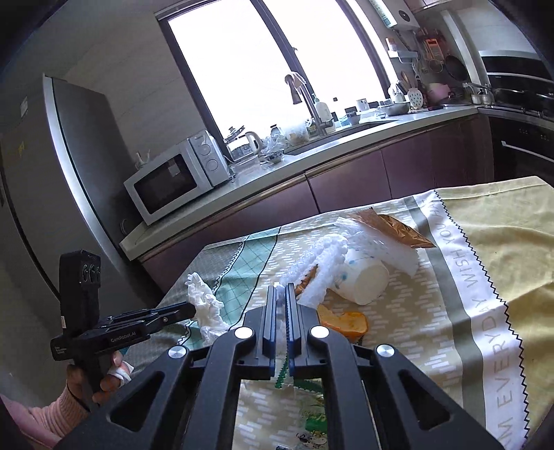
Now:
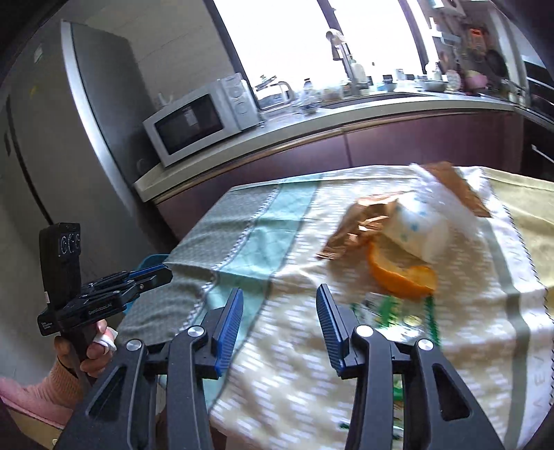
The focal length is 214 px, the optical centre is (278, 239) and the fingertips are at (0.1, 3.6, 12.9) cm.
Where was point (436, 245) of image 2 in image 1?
[369, 288]
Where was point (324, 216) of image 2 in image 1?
[278, 271]
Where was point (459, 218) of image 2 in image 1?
[395, 258]
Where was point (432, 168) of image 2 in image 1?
[359, 217]
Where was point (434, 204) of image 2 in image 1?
[366, 250]
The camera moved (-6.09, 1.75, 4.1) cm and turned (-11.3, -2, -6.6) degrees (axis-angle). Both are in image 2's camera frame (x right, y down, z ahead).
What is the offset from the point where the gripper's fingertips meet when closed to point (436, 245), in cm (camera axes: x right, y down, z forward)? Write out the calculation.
Same point in image 1: (369, 288)
Lens distortion: too large to triangulate
Depth ~ 18.4 cm
Right of the camera ~ 16.9 cm
Down from the camera ~ 0.6 cm
From the fingertips = (right, down, depth) - fingertips = (16.9, 0.6, 18.4) - (0.1, 3.6, 12.9) = (16.8, -3.0, 5.5) cm
Would the fingertips close on that exact spot? no
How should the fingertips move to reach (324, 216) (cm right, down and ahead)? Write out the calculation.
Same point in image 1: (278, 271)
Lens distortion: small
With the camera's turn undone = (278, 271) rotated by (11.3, 2, 6.6) degrees = (284, 229)
Parallax in x = 284 - 324 = -40 px
Pixels from centre = 284 - 278 = 6 px
Depth = (focal length * move right - pixels from centre * move ahead) / parallax = (214 * (-6.09) - 6 * 4.1) / (-40) = (-1303.26 - 24.6) / (-40) = -1327.86 / (-40) = 33.2 cm
Right of the camera ~ 7.3 cm
Down from the camera ~ -3.6 cm
From the fingertips = (right, down, depth) - fingertips = (7.3, -3.6, 33.2) - (0.1, 3.6, 12.9) = (7.2, -7.2, 20.3) cm
Would the fingertips close on that exact spot? no
